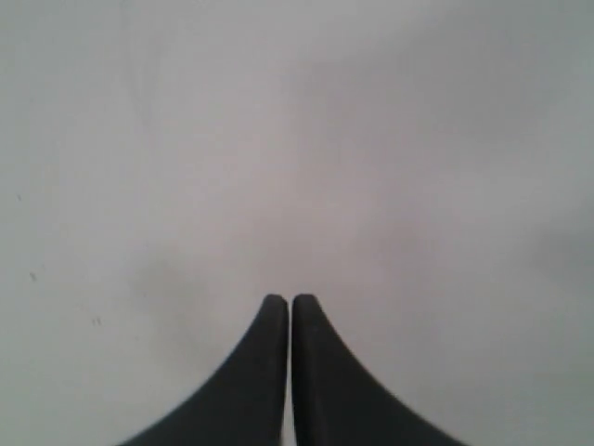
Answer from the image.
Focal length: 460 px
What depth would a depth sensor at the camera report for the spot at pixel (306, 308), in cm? 10.8 cm
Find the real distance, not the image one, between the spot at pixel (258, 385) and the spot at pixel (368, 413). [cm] 1.8 cm
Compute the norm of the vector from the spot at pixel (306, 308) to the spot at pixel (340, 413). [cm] 4.2 cm
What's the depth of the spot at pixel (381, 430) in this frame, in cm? 6.2 cm
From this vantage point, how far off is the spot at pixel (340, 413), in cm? 6.7 cm
